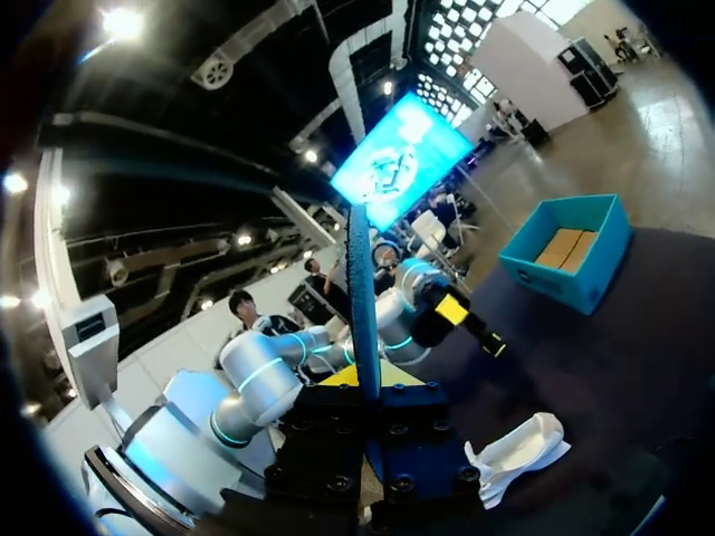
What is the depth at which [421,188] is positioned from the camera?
1.666 m

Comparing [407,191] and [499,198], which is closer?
[407,191]

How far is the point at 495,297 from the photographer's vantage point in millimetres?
797

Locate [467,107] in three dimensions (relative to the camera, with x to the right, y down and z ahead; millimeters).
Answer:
(2997, -5301, 5640)

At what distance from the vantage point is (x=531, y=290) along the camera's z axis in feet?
2.108

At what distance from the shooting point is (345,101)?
4.654 metres

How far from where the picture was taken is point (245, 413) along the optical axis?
383 mm

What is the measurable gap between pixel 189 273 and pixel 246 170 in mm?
2694

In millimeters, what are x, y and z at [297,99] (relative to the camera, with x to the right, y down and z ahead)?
(-1676, -3893, 3978)

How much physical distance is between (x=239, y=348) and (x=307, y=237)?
20.846ft

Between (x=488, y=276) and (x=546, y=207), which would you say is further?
(x=488, y=276)

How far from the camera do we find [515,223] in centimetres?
265.6

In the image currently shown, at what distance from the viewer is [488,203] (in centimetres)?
407.2

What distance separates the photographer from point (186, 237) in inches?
144.79

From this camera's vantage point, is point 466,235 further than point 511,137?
No

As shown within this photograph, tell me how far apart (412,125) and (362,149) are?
0.431m

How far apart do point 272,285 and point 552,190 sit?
5577 millimetres

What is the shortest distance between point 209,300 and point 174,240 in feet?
5.415

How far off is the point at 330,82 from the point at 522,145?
16.926 feet

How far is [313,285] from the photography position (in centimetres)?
476.9

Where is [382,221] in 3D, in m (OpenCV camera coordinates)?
(0.079, -0.437, 1.906)

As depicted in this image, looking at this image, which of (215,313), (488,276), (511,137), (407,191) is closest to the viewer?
(488,276)

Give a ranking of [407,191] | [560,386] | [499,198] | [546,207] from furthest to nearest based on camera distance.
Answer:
[499,198] → [407,191] → [546,207] → [560,386]
